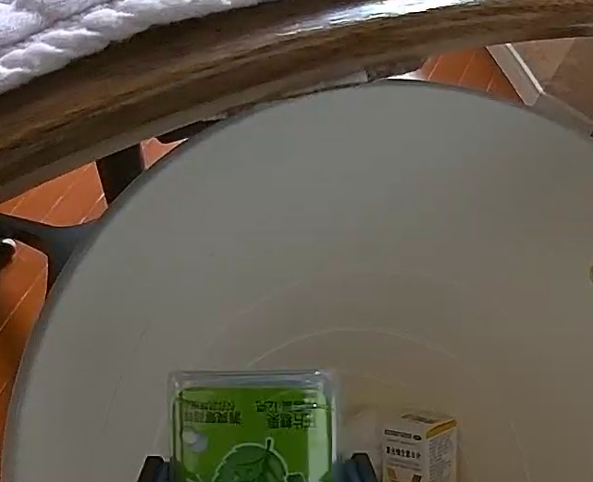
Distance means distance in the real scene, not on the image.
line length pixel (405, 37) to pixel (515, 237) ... 12.8cm
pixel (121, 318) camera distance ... 15.5cm
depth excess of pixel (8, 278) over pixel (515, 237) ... 72.5cm
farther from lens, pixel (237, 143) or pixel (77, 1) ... pixel (237, 143)
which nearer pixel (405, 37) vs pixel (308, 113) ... pixel (405, 37)
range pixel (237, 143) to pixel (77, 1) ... 9.6cm
